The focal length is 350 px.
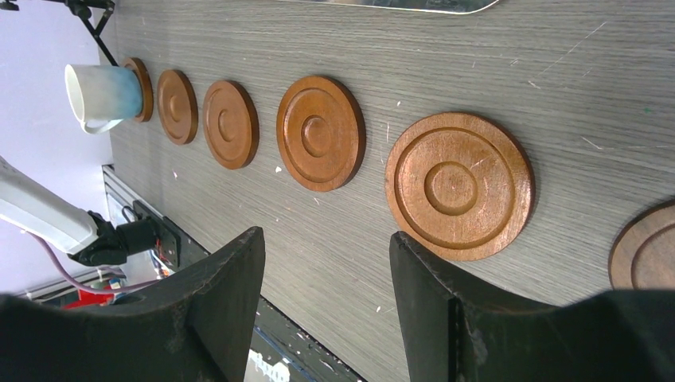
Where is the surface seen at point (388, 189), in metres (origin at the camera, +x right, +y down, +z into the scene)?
(0.046, -0.005, 0.285)

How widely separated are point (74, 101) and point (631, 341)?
715mm

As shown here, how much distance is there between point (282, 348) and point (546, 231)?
378mm

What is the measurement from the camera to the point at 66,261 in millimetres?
856

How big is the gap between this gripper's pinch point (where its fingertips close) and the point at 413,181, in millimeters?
141

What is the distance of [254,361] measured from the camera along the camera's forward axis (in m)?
0.531

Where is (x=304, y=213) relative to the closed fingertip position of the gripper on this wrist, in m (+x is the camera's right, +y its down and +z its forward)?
(-0.029, 0.002, 0.231)

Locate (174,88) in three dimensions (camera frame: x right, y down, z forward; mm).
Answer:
(-231, -155, 498)

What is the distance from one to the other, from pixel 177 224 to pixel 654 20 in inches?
25.75

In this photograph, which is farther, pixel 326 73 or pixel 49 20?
pixel 49 20

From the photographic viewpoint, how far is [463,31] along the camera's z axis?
0.229 meters

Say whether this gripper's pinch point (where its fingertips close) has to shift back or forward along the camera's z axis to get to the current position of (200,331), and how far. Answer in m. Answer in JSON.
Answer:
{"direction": "back", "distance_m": 0.071}

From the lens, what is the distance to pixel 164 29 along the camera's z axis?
500 mm

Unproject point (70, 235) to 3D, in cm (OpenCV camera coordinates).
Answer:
(-40.8, 6.2, 52.9)

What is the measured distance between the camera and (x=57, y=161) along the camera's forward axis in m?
0.789

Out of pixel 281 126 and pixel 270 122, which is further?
pixel 270 122

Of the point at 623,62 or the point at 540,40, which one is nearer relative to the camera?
the point at 623,62

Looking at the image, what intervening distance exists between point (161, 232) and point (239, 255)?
625 millimetres

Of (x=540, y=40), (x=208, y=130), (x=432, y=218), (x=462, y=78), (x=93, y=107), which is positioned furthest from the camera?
(x=93, y=107)

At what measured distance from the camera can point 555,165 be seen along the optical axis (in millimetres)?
211

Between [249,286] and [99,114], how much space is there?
56.8cm

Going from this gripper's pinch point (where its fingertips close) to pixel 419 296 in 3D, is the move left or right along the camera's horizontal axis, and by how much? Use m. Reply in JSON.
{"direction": "right", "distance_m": 0.027}

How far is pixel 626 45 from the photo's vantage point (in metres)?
0.178

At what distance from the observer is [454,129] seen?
0.784ft

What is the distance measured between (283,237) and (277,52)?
0.207 metres

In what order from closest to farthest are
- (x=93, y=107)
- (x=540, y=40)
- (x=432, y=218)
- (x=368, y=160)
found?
(x=540, y=40) < (x=432, y=218) < (x=368, y=160) < (x=93, y=107)

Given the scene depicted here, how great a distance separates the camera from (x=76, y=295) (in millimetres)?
901
